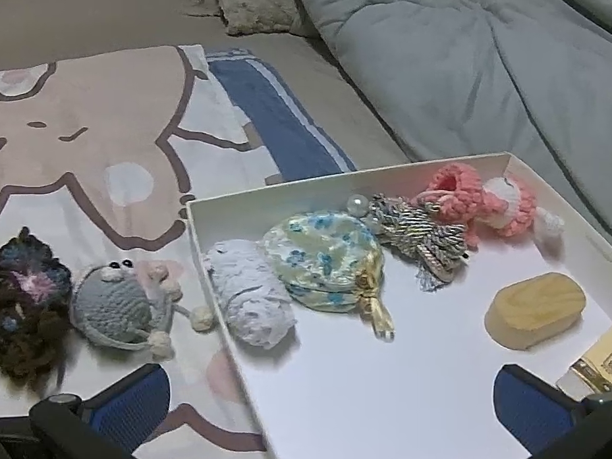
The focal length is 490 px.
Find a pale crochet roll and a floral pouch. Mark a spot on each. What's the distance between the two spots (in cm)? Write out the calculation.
Pale crochet roll: at (251, 294), depth ~ 28.9 cm
Floral pouch: at (327, 258), depth ~ 34.0 cm
Offset in the image plane ~ 4.9 cm
Depth offset = 34.0 - 28.9 = 5.1 cm
Total distance = sqrt(offset in the image plane**2 + depth offset**2) = sqrt(4.9**2 + 5.1**2) = 7.1 cm
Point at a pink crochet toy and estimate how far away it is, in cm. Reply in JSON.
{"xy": [478, 202], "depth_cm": 38.4}
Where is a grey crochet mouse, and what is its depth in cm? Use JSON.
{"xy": [119, 304], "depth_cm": 27.7}
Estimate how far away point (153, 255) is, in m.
0.35
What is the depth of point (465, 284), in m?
0.38
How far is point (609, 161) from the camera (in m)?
0.39
